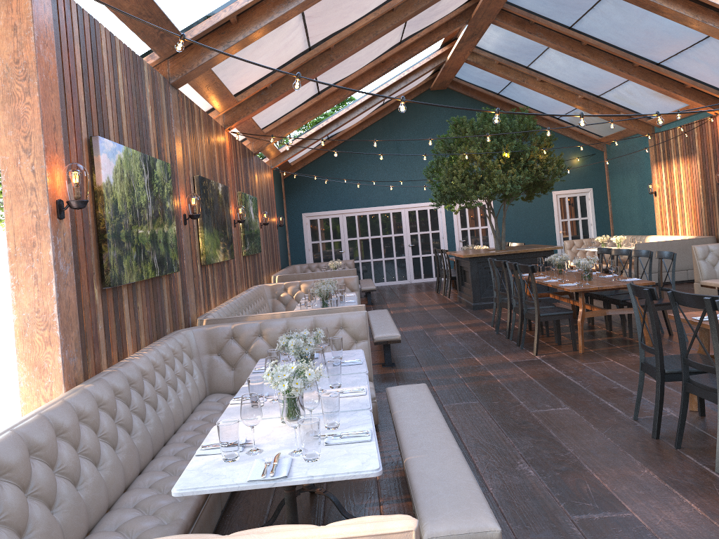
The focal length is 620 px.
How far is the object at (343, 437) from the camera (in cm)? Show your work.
Endpoints: (323, 439), (371, 435)
True size ~ 21.3 cm
Size in the image = sqrt((371 - 323)**2 + (439 - 435)**2) = 48 px
Distance from the camera = focal length * true size / size in the image = 620 * 21.3 / 48 = 275.1 cm
